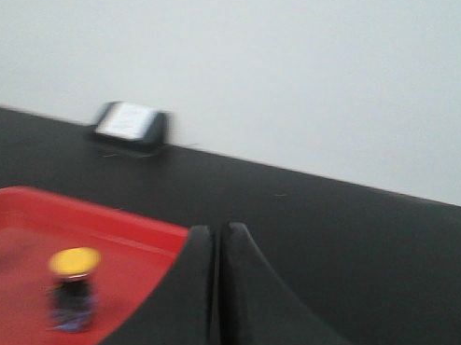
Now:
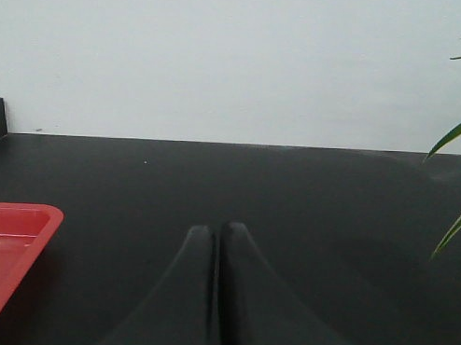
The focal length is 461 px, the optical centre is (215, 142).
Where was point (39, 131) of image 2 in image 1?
[193, 146]
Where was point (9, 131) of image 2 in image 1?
[168, 141]
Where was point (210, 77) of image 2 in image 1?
[358, 120]
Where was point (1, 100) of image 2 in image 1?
[166, 115]
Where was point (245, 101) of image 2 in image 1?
[391, 148]
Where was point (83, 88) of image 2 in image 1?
[236, 114]
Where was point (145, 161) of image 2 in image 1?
[282, 194]
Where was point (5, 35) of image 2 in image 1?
[178, 61]
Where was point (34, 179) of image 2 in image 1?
[185, 196]
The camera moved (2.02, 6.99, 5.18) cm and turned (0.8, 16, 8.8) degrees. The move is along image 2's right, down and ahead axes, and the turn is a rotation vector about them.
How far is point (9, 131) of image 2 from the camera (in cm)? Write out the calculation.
Same point in image 1: (168, 141)
Lens distortion: small
Without the rotation = (168, 141) rotated by (-0.8, -16, -8.8) degrees = (32, 166)
Shift in y = 166 - 131 = 35 px
Pixels from centre = 166 - 142 = 24 px
Depth = (focal length · move down - pixels from centre · move ahead) / shift = (461 · 6.99 - 24 · 5.18) / 35 = (3222.39 - 124.32) / 35 = 3098.07 / 35 = 88.5 cm
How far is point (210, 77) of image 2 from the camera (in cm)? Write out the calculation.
Same point in image 1: (358, 120)
Lens distortion: small
Without the rotation = (358, 120) rotated by (-0.8, -16, -8.8) degrees = (221, 116)
Shift in y = 116 - 77 = 39 px
Pixels from centre = 116 - 142 = -26 px
Depth = (focal length · move down - pixels from centre · move ahead) / shift = (461 · 6.99 - (-26) · 5.18) / 39 = (3222.39 - (-134.68)) / 39 = 3357.07 / 39 = 86.1 cm
